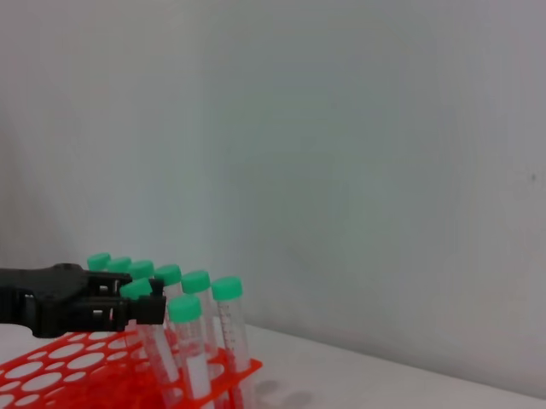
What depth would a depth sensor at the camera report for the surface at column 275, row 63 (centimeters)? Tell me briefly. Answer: Somewhere near 48.2 cm.
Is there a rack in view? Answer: yes
